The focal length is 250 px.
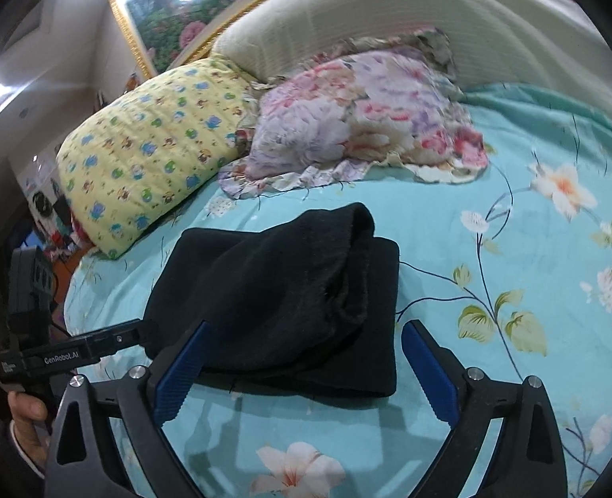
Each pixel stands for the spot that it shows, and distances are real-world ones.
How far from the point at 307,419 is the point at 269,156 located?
0.402 meters

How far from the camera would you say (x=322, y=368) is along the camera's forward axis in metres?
0.139

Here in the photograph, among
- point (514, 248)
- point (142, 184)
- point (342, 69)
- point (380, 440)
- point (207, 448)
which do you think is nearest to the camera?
point (380, 440)

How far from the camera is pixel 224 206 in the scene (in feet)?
1.422

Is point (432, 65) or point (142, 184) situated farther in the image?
point (142, 184)

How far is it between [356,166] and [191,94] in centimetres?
42.8

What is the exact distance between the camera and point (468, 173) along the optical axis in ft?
0.845

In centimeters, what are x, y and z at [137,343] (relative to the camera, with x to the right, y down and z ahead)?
(-13.9, 7.6, 15.5)

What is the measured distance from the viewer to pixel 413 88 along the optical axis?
0.285 meters

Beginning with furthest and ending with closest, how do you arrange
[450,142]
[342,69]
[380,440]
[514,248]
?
1. [342,69]
2. [450,142]
3. [514,248]
4. [380,440]

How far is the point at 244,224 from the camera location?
36.3 cm

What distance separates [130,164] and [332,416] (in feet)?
1.766

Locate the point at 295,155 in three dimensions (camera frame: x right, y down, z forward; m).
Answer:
(-0.018, -0.159, 0.394)

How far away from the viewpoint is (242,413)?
0.535 feet

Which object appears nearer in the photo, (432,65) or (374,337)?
(374,337)

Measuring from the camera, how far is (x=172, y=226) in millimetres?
443

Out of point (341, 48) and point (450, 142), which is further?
point (341, 48)

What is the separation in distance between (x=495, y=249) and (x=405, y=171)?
169 mm

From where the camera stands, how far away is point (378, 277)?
0.163 metres

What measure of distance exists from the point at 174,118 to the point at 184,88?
0.316 ft

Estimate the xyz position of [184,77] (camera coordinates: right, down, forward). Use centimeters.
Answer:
(-30.3, -42.9, 44.3)

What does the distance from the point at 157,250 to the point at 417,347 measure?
45.9cm

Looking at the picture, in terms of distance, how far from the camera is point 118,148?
0.372 m
